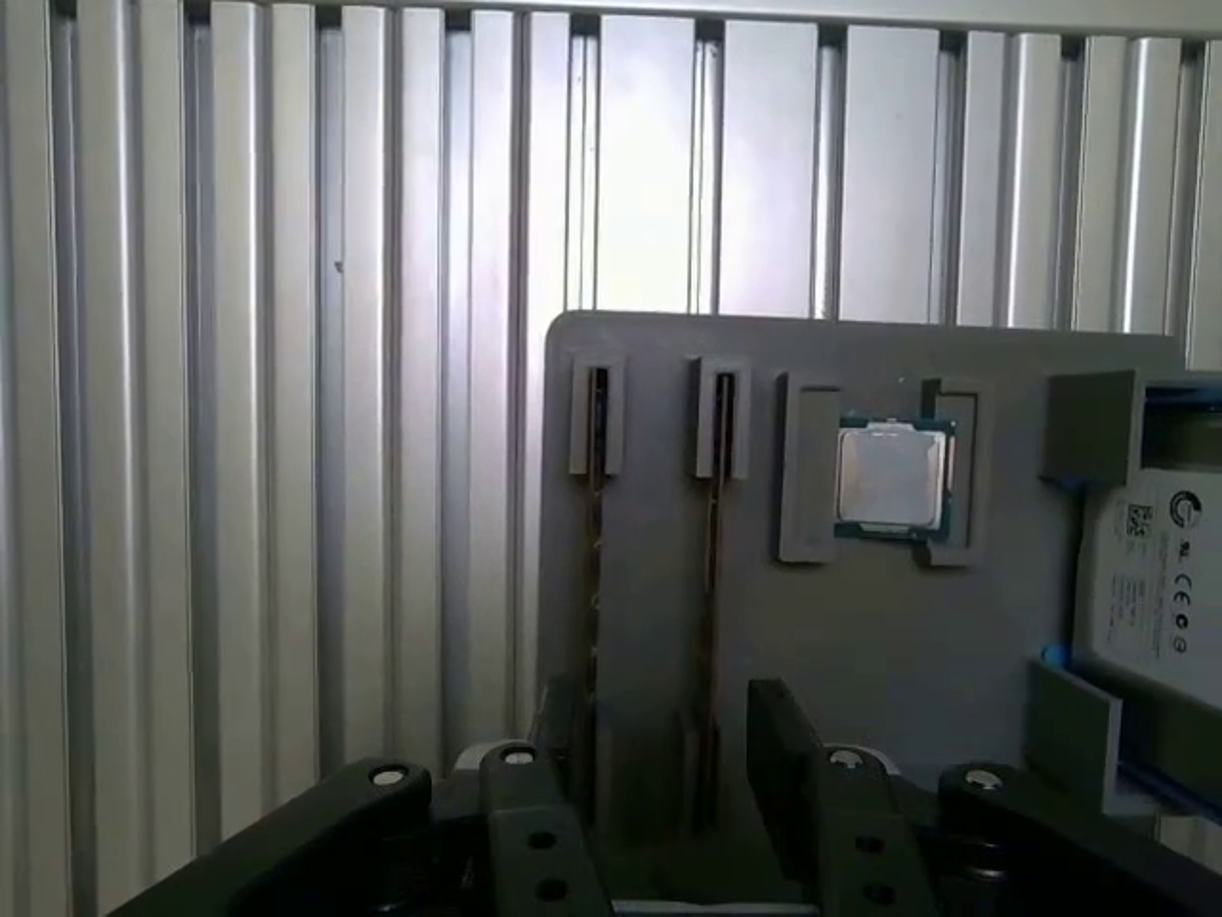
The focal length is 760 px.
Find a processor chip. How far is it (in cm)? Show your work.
Location: (892, 463)
Opposite edges: (891, 538), (896, 420)
Size in the image = √((896 - 891)² + (538 - 420)²) = 118 px
True size ≈ 3.6 cm
Depth = focal length · true size / size in the image = 760 · 3.6 / 118 = 23.2 cm
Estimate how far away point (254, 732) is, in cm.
24.5
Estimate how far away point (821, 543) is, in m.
0.229
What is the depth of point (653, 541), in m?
0.238
